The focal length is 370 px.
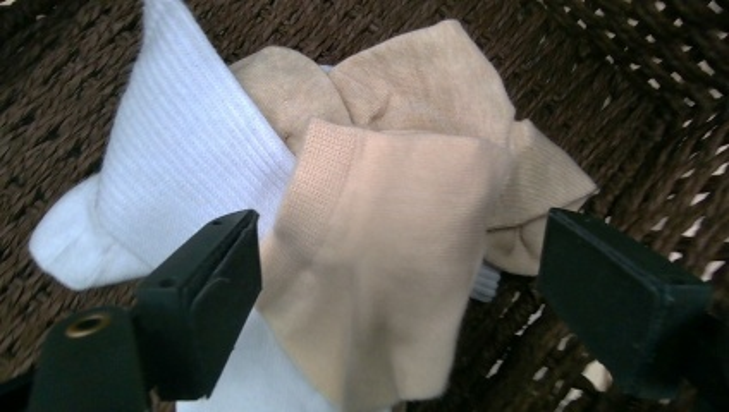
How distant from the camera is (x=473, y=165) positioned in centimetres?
11.2

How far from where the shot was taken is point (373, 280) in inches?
4.34

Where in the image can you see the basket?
(602, 69)

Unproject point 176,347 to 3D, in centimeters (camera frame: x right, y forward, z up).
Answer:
(-3.2, 6.3, -2.4)

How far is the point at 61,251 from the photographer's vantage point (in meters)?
0.140

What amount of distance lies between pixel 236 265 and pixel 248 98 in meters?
0.067

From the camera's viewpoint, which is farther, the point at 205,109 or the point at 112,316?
the point at 205,109

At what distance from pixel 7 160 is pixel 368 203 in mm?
151

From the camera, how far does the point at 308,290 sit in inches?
5.00

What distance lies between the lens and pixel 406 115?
152mm

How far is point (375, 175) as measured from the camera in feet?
0.393

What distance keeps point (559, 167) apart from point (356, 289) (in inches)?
3.93

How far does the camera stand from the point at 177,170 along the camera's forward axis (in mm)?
127

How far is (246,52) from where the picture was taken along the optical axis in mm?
166

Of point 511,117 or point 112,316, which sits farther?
point 511,117

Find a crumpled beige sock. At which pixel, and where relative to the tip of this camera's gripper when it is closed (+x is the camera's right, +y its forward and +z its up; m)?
(387,232), offset (-0.003, -0.001, 0.000)

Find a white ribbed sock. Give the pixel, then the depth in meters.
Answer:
[181,162], 0.126 meters

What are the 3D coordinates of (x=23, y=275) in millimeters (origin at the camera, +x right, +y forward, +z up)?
(-136, 147, -28)

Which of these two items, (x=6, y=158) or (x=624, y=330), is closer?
(x=624, y=330)

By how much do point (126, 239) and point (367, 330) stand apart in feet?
0.296
